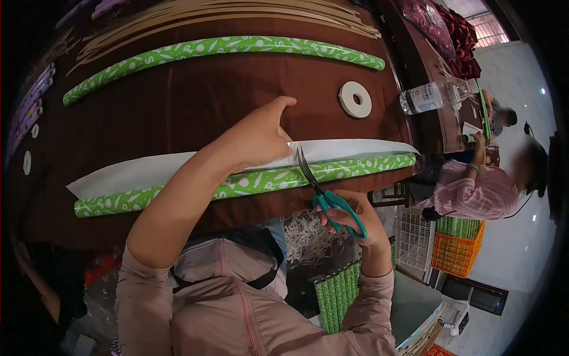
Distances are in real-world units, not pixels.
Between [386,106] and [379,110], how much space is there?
1.43 inches

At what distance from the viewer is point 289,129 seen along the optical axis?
0.927 feet

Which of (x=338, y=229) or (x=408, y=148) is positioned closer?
(x=338, y=229)

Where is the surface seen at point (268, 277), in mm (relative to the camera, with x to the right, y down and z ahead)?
(-33, 208, 341)

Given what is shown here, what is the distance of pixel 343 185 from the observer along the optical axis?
0.320 m

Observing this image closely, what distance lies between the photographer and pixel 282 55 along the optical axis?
0.268 meters

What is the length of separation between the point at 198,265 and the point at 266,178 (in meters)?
0.222

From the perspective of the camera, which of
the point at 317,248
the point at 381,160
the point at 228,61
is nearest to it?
the point at 228,61

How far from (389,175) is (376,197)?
1.154m

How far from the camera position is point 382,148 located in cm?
31.1

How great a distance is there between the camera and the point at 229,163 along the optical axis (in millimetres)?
165

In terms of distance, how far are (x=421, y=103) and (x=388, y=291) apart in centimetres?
42.2

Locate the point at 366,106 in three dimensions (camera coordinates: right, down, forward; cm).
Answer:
(16.7, -14.7, 32.1)

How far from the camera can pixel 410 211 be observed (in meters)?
1.306

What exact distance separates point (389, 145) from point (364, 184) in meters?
0.095

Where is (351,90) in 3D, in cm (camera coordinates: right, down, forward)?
(13.0, -17.0, 30.6)

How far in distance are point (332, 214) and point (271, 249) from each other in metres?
0.245

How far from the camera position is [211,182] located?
173 mm

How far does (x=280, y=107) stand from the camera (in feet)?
0.682

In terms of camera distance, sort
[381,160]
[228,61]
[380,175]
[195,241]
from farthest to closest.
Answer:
[195,241], [380,175], [381,160], [228,61]

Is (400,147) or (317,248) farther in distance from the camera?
(317,248)

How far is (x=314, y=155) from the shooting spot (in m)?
0.275

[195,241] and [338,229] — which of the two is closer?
[338,229]
